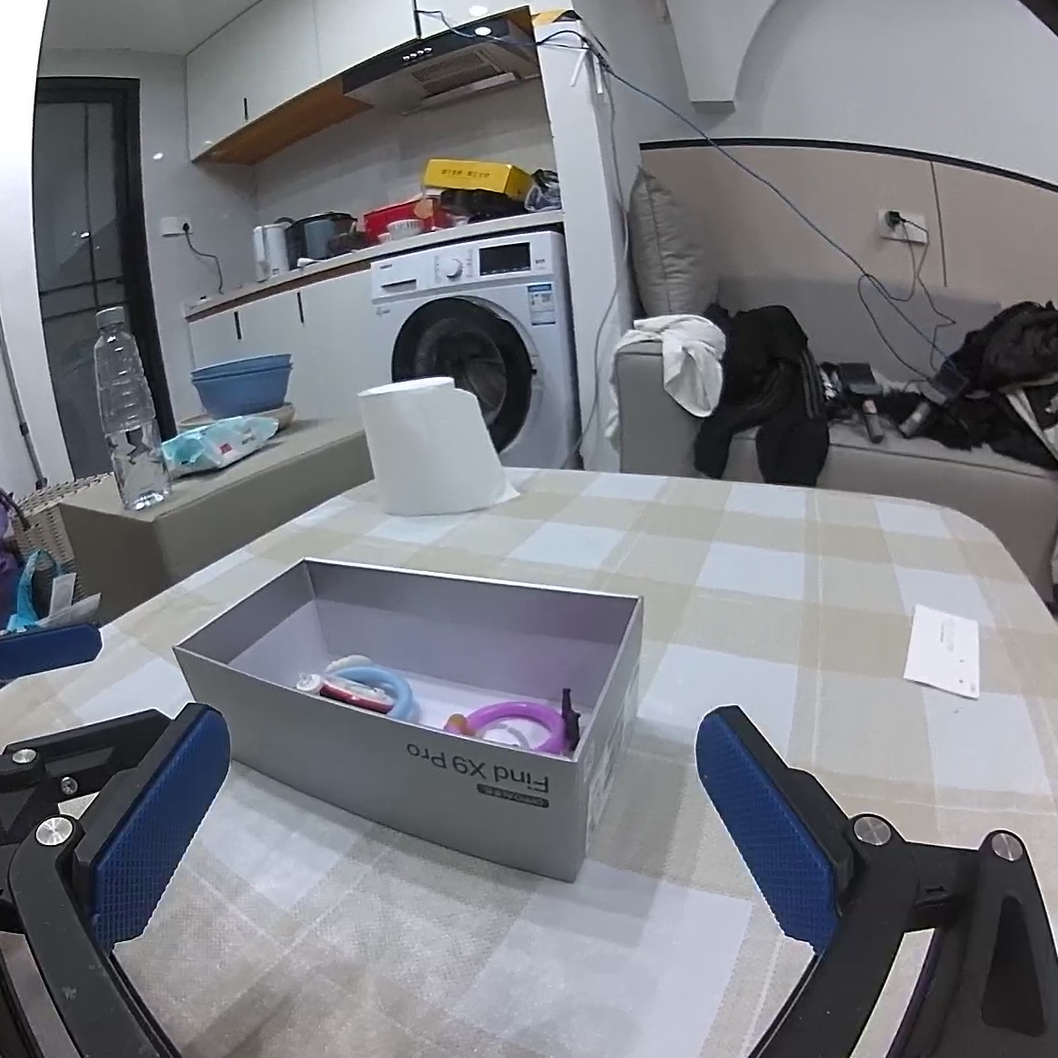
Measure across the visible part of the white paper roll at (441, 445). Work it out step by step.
Physical size ≈ 11.8 cm
Opposite edges: (370, 459), (489, 436)
Size in the image = √((489 - 370)² + (459 - 436)²) = 121 px
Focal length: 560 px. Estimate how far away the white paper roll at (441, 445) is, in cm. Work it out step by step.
Distance from the camera = focal length × physical size / size in the image = 560 × 11.8 / 121 = 54.6 cm
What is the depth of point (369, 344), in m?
1.694
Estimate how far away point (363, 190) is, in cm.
199.1
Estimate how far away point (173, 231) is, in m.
1.934
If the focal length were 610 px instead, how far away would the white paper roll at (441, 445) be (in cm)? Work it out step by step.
Distance from the camera = focal length × physical size / size in the image = 610 × 11.8 / 121 = 59.5 cm
